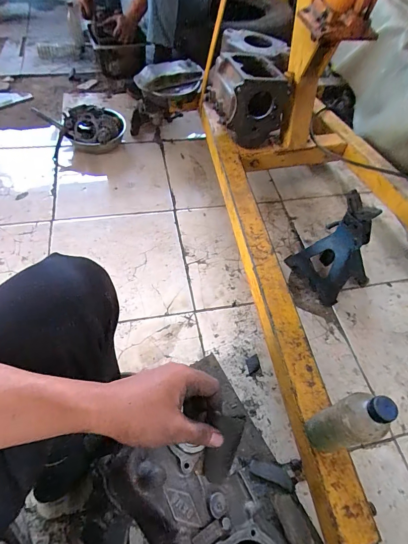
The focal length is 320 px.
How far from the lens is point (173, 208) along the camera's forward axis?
107.5 centimetres

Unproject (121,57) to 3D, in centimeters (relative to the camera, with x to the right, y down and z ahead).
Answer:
(-30.5, -79.1, 118.4)

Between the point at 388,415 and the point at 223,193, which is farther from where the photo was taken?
the point at 223,193

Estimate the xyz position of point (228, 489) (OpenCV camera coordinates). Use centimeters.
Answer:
(3.7, 32.5, 48.0)

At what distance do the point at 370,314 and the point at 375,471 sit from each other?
1.254 ft

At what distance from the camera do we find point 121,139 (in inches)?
45.02

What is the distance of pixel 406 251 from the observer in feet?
3.275

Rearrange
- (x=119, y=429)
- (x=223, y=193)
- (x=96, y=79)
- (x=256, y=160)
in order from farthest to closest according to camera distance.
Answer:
1. (x=96, y=79)
2. (x=256, y=160)
3. (x=223, y=193)
4. (x=119, y=429)

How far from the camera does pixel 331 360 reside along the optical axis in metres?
0.834

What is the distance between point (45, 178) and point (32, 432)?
41.38 inches

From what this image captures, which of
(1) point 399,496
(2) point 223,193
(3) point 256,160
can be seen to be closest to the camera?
(1) point 399,496

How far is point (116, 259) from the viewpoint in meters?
0.951

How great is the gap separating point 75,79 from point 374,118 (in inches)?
43.81

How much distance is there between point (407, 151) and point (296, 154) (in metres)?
0.381

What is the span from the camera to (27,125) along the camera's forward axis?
3.779 ft

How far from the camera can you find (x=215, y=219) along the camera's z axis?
3.400ft

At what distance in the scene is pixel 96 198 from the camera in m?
1.088

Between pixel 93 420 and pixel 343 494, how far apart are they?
47.6 centimetres

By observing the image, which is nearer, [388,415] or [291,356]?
[388,415]

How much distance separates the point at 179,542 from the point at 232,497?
0.098 m

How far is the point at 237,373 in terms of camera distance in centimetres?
80.1

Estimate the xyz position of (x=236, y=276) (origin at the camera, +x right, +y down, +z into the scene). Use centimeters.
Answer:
(9.6, 1.4, 94.8)
